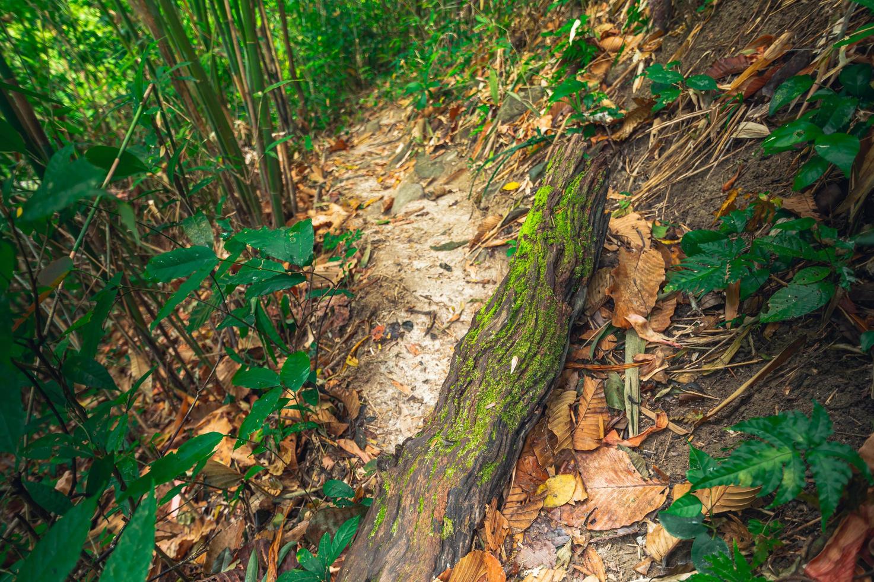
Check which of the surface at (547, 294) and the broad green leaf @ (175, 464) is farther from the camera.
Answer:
the surface at (547, 294)
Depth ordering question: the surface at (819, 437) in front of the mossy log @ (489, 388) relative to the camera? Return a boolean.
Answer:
true
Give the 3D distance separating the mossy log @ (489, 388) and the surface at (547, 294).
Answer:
26.2 cm
